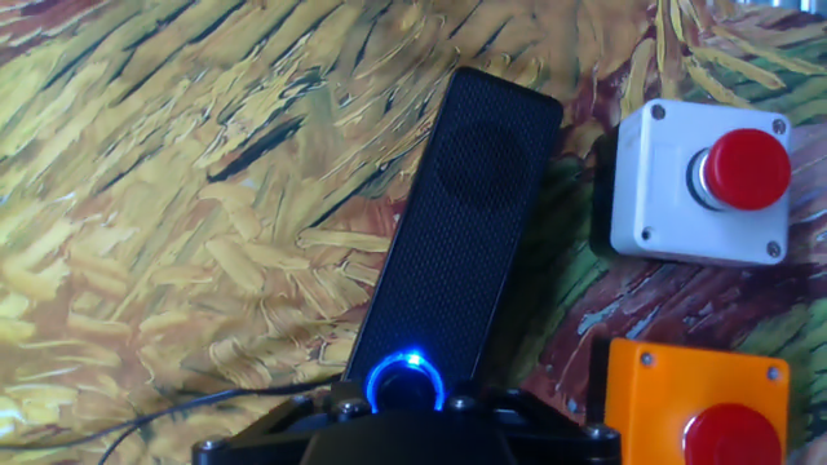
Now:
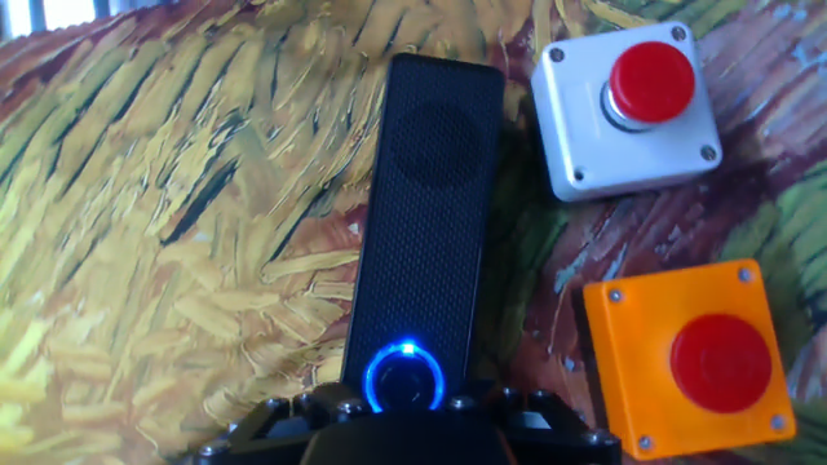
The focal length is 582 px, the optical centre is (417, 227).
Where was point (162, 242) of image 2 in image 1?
[209, 177]
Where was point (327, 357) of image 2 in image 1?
[340, 337]
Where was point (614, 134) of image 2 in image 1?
[691, 206]
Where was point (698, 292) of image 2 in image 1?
[726, 379]
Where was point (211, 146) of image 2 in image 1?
[281, 97]
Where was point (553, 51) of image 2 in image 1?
[656, 107]
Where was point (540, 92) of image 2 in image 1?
[628, 142]
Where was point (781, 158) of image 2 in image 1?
[825, 266]
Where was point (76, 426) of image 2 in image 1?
[78, 335]
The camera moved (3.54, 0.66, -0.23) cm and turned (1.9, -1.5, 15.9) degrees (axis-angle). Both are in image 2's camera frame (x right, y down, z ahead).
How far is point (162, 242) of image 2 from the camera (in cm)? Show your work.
Same point in image 1: (209, 177)
Lens distortion: small
With the camera's turn undone = (209, 177) rotated by (-1.9, 1.5, -15.9) degrees = (223, 253)
Shift in x = 223 - 162 = 61 px
Pixels from centre = 223 - 417 = -194 px
Depth = (focal length * move right - pixels from centre * move ahead) / shift = (582 * 3.54 - (-194) * (-0.23)) / 61 = (2060.28 - 44.62) / 61 = 2015.66 / 61 = 33.0 cm
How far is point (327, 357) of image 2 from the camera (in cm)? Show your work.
Same point in image 1: (340, 337)
Lens distortion: small
With the camera's turn undone = (340, 337) rotated by (-1.9, 1.5, -15.9) degrees = (391, 372)
Shift in x = 391 - 327 = 64 px
Pixels from centre = 391 - 417 = -26 px
Depth = (focal length * move right - pixels from centre * move ahead) / shift = (582 * 3.54 - (-26) * (-0.23)) / 64 = (2060.28 - 5.98) / 64 = 2054.3 / 64 = 32.1 cm
